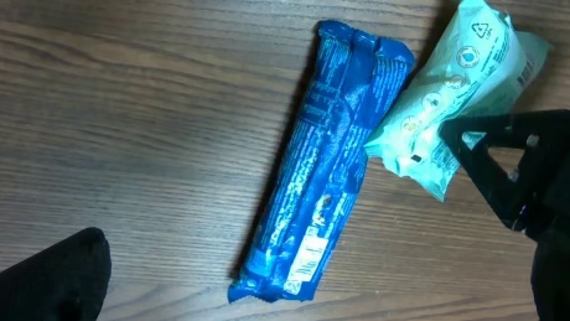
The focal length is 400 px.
**Question:** Starting at the long blue packet near (364, 61) in the picture, which direction, left or right, leads horizontally to the barcode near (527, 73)?
**Answer:** Right

**Question:** Judged from the camera's view, is the sentence 'the green packet near (482, 66) is not on the gripper's right' false or true?
**Answer:** False

**Question:** If this shot were printed on clear film and looked at from the front, would the green packet near (482, 66) appear on the right or left of the long blue packet near (364, 61)?
**Answer:** Right

**Question:** Suppose two grippers wait at opposite side edges of the image. Which one, right or left, has the shorter reach to the barcode?
**Answer:** Right

